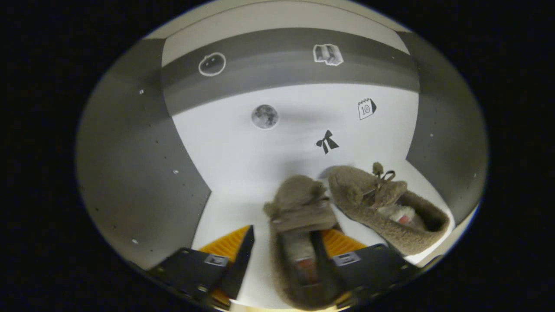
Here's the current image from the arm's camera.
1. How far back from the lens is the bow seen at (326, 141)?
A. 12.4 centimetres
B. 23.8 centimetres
B. 23.8 centimetres
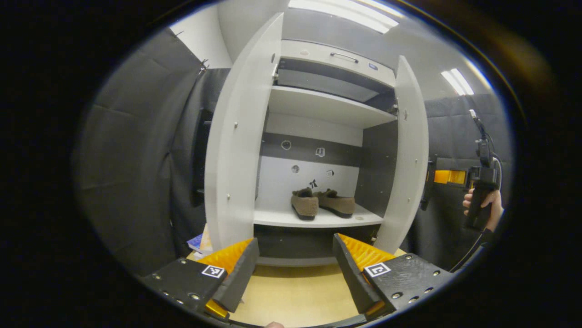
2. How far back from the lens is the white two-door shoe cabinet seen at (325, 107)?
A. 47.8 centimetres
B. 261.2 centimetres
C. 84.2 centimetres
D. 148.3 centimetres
A. 47.8 centimetres
